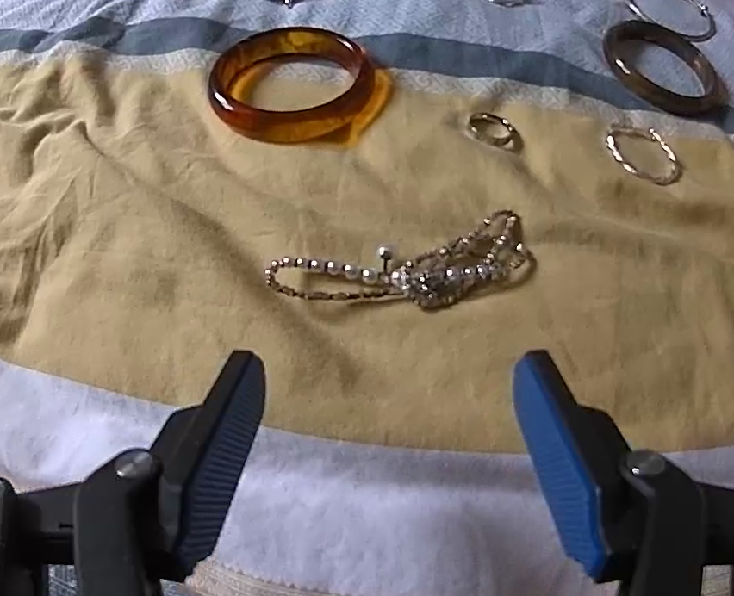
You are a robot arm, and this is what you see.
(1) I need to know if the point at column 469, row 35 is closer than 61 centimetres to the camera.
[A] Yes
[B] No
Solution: [A]
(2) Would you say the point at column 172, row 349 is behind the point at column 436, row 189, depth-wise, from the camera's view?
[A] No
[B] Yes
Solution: [A]
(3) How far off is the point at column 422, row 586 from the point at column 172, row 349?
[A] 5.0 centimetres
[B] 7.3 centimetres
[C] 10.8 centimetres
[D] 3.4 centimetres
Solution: [C]
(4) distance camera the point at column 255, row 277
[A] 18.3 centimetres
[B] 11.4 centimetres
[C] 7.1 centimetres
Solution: [A]
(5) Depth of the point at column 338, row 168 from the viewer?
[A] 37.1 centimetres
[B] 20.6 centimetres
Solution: [B]
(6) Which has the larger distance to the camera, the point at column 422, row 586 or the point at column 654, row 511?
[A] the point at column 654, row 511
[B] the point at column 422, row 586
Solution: [B]
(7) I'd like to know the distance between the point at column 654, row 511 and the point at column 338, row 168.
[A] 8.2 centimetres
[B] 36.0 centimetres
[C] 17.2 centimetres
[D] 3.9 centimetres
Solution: [C]
